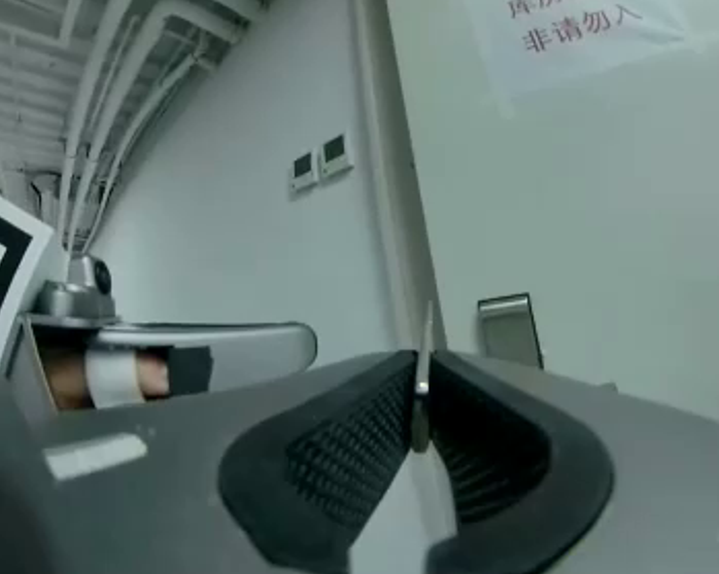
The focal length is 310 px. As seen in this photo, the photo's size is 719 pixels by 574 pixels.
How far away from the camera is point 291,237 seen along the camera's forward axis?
75.7 centimetres

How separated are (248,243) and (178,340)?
818mm

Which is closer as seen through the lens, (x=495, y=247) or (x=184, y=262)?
(x=495, y=247)

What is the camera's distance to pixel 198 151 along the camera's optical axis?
1.134m

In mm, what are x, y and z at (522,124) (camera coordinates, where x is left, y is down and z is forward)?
(-217, -215, 342)

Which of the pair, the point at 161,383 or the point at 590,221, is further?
the point at 590,221

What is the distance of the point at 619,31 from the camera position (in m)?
0.232

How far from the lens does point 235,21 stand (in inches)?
36.06

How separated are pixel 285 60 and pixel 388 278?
0.717 meters

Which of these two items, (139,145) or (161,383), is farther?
(139,145)

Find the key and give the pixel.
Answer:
[417,402]

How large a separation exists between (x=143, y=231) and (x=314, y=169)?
1.472 m

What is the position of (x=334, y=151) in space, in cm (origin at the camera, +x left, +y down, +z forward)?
(6.2, -29.0, 63.8)

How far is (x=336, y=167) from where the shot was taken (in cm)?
63.6

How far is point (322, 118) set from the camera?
2.184 feet

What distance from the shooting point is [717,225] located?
21.3 centimetres

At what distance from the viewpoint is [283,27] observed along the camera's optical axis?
0.777 metres

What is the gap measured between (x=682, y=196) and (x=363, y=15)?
725 mm
